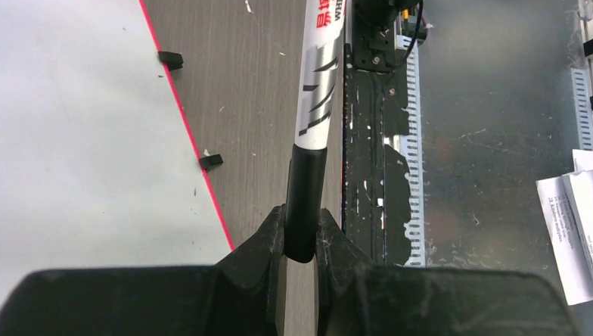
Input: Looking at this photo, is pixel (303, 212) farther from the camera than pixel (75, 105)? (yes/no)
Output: No
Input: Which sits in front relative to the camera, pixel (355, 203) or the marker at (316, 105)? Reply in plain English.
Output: The nearer one is the marker at (316, 105).
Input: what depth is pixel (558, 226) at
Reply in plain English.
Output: Maybe 539 mm.
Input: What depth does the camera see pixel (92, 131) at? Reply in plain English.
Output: The camera is 301 mm from pixel (92, 131).
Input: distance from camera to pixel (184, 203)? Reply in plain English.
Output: Roughly 364 mm.
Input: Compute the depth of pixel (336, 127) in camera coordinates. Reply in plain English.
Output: The depth is 489 mm.
